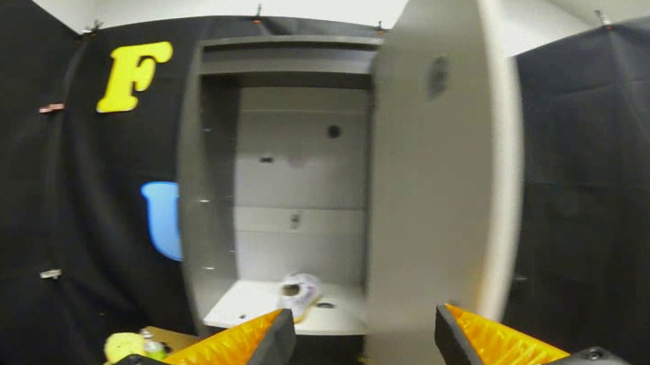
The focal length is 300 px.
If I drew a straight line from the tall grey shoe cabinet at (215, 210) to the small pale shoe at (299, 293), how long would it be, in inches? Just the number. 11.5
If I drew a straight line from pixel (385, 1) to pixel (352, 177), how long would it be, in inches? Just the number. 37.7
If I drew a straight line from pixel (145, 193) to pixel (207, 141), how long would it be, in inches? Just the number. 19.3
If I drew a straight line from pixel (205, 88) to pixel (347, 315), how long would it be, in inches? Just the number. 25.0
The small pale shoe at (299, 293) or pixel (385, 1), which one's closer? small pale shoe at (299, 293)
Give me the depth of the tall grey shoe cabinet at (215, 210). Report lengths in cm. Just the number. 65.3
